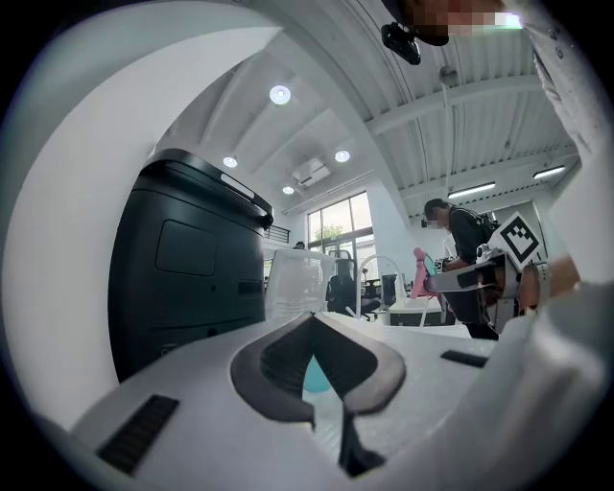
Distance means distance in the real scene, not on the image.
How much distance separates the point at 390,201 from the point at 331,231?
2692mm

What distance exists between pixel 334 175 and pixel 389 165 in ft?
12.271

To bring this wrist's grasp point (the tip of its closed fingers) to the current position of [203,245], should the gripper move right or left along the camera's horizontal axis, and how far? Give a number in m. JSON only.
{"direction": "left", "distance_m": 0.289}

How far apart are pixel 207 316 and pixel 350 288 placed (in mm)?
1717

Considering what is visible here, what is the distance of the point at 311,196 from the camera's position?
20.482 ft

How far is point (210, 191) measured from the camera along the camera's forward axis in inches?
14.22

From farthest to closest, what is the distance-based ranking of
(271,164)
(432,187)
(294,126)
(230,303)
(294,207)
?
(294,207) → (271,164) → (294,126) → (432,187) → (230,303)

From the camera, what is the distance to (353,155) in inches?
181.66

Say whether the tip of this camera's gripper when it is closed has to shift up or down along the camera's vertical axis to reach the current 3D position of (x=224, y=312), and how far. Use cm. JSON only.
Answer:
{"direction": "down", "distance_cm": 14.3}

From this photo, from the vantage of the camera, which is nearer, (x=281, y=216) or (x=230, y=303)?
(x=230, y=303)

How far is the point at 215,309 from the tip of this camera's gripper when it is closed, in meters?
0.368

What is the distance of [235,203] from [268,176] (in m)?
6.303

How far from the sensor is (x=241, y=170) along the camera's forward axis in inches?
212.87

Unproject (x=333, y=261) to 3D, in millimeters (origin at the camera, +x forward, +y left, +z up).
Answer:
(932, -158, -116)

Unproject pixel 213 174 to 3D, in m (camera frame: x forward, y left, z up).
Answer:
(0.318, 0.251, 0.183)

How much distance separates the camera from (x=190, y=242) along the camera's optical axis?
304 millimetres

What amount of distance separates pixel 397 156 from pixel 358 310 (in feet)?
8.739

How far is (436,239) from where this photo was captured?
11.523 feet

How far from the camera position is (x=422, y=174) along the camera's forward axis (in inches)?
90.90

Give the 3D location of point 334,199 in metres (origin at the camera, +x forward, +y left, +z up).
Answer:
(6.238, -1.121, 1.948)

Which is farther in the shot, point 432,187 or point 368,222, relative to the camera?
point 368,222

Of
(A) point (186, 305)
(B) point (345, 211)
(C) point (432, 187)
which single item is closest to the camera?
(A) point (186, 305)

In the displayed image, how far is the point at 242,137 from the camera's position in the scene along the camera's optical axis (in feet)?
13.020

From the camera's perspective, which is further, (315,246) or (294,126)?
(315,246)

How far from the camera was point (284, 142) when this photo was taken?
427.4cm

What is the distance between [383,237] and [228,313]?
5.122 meters

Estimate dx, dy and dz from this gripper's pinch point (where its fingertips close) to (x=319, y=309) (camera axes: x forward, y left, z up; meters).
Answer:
(0.810, -0.065, -0.389)
